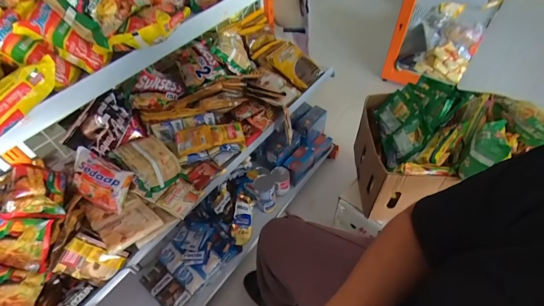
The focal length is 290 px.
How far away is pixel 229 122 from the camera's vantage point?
831mm

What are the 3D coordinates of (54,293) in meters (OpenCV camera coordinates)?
(-0.432, 0.279, 0.584)

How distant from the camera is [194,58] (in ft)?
2.572

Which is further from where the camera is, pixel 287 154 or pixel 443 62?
pixel 443 62

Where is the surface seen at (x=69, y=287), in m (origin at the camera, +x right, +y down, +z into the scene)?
(-0.411, 0.274, 0.596)

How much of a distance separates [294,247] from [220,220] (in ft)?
1.692

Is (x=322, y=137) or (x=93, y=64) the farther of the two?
(x=322, y=137)

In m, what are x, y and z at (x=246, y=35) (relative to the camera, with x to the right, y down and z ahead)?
(-0.088, -0.402, 1.005)

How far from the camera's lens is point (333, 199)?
4.910 ft

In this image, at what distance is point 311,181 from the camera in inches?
57.60

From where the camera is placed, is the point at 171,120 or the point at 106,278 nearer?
the point at 106,278

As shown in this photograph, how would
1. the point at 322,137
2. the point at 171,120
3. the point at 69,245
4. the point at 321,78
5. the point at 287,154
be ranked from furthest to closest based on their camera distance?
the point at 322,137 → the point at 287,154 → the point at 321,78 → the point at 171,120 → the point at 69,245

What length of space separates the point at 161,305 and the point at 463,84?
2.587m

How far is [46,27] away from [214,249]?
0.806 metres

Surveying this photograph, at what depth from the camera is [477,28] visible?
190.4 centimetres

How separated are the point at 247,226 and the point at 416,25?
5.331ft

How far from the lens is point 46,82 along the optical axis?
350 mm

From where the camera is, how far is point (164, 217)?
68.1cm

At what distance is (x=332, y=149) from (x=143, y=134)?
2.704 feet

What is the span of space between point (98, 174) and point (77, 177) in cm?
6.7

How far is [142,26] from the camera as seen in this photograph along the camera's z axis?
0.401 metres

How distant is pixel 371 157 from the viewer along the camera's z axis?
755mm

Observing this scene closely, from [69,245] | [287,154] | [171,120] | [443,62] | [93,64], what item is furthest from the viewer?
[443,62]
